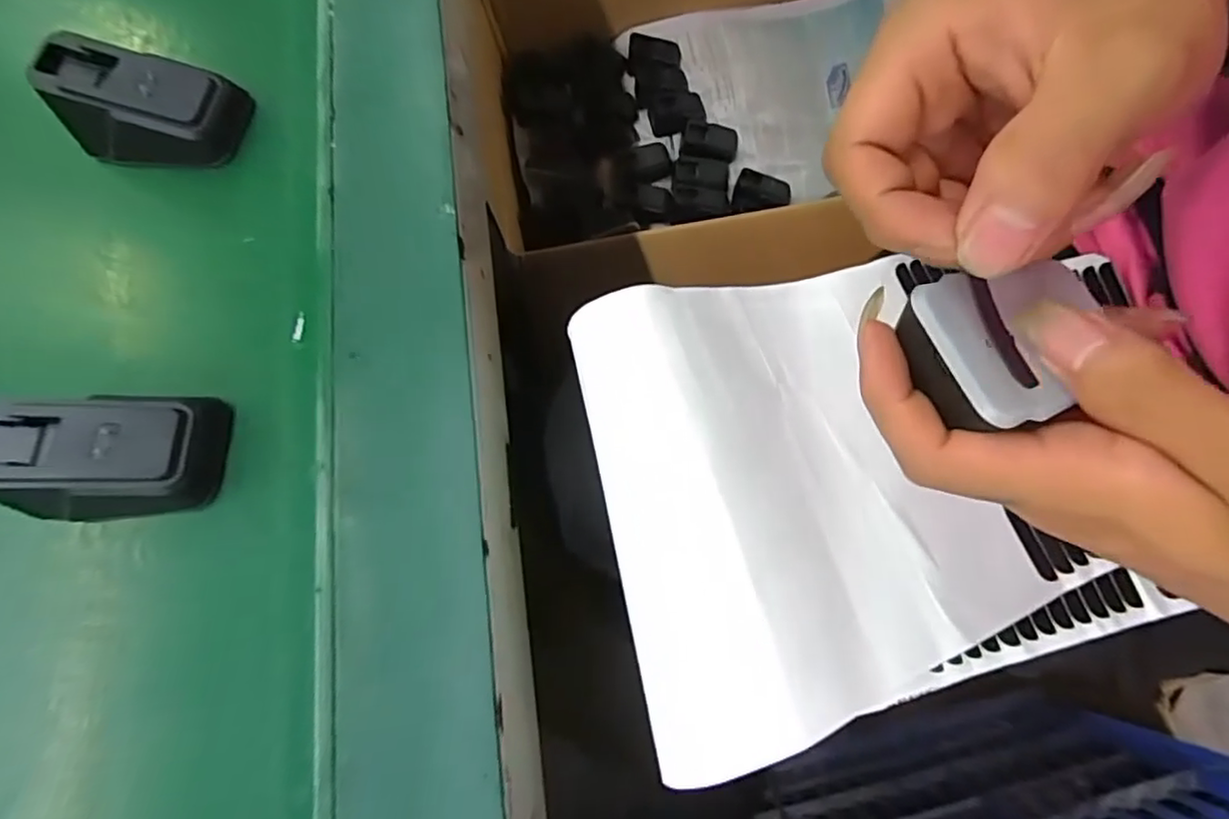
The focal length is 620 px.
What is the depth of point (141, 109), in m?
0.250
